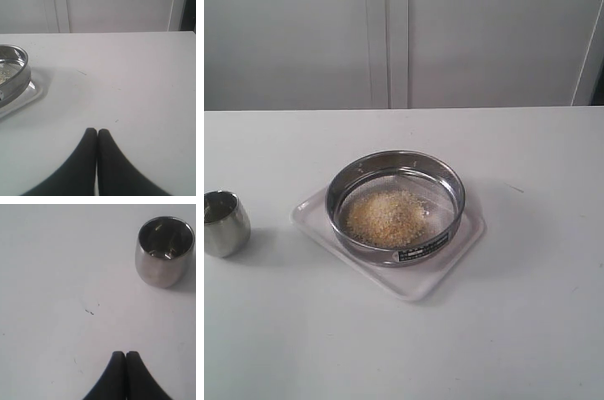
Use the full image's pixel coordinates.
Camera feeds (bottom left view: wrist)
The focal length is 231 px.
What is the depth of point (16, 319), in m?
0.315
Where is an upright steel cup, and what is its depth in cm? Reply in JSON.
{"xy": [165, 251], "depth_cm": 32.9}
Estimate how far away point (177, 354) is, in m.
0.285
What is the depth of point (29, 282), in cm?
34.2
